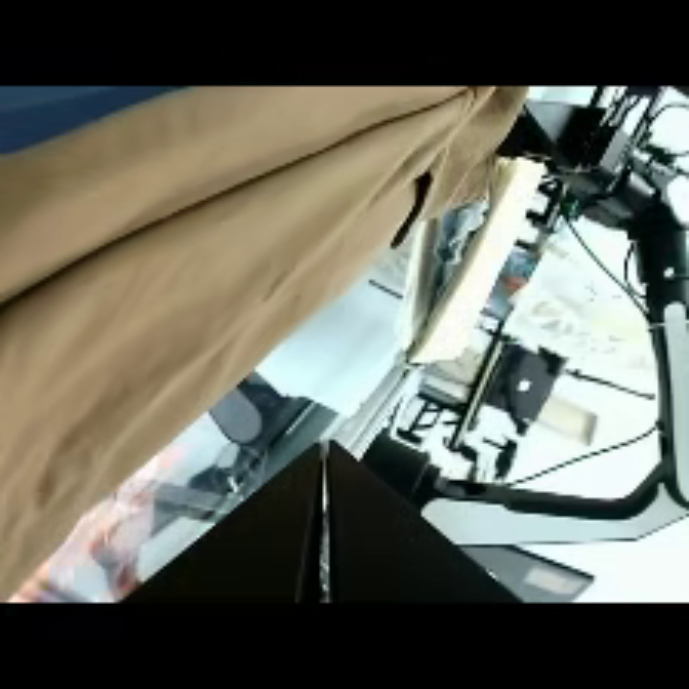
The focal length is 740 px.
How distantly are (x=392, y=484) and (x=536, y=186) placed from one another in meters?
0.421

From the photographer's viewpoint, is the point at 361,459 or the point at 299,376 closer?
the point at 299,376

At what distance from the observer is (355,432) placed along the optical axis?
0.835 m

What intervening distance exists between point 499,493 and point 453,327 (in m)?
0.260

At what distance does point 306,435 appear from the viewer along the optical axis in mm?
676

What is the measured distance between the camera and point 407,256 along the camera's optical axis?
29.77 inches

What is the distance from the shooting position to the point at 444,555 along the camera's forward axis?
0.404 ft

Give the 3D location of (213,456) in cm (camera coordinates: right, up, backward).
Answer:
(-7.3, -6.9, -50.6)

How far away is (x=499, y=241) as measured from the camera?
3.106 ft

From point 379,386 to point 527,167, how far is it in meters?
0.314

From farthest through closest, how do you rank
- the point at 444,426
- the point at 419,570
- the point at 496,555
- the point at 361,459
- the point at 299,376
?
the point at 444,426 → the point at 496,555 → the point at 361,459 → the point at 299,376 → the point at 419,570

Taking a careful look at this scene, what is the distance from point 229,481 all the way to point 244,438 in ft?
0.112

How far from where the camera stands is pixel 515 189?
884mm

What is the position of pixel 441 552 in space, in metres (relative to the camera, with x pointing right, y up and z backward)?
(0.020, -0.033, -0.124)

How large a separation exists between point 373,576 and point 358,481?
2.8 cm

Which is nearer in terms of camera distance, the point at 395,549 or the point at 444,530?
the point at 395,549

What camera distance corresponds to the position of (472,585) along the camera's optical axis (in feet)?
0.376

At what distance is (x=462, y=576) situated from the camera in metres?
0.117

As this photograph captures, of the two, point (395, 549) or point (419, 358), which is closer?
point (395, 549)

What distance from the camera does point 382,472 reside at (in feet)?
2.709

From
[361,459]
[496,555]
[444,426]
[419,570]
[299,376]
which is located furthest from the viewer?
[444,426]

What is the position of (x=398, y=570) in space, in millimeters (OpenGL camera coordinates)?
(13, -35, -121)

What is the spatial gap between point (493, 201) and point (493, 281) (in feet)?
0.568
